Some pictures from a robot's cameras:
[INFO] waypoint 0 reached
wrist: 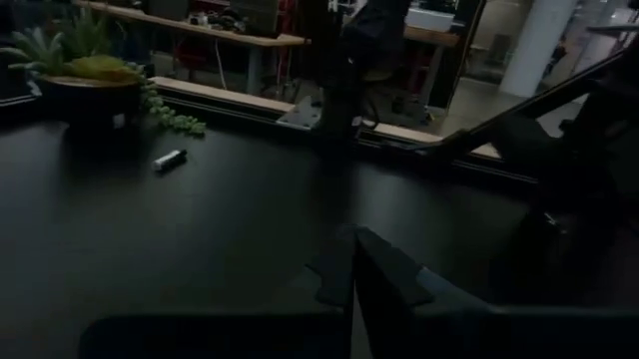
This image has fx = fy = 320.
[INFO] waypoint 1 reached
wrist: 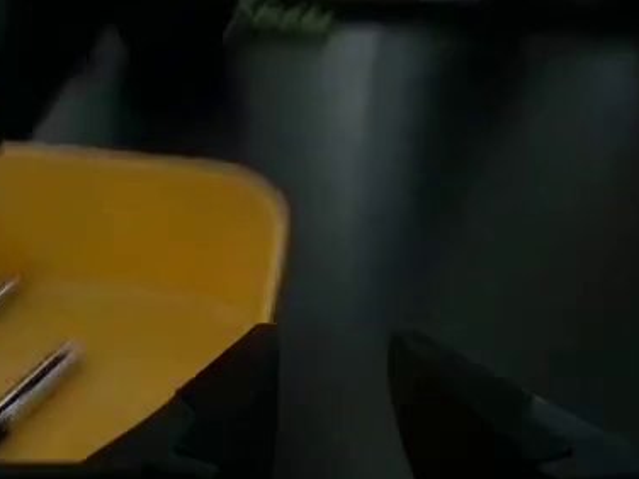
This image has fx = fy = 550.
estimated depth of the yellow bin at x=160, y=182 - 18.7 cm
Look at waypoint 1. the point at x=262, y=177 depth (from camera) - 28.9 cm
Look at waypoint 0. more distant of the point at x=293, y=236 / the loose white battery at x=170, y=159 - the loose white battery at x=170, y=159
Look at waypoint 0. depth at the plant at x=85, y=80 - 34.5 cm
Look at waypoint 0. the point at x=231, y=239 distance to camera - 25.3 cm
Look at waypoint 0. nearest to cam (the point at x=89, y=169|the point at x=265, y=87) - the point at x=89, y=169
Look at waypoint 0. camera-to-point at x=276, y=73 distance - 299.4 cm
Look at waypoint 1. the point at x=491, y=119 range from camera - 35.5 cm
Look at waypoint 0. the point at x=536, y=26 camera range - 383.4 cm
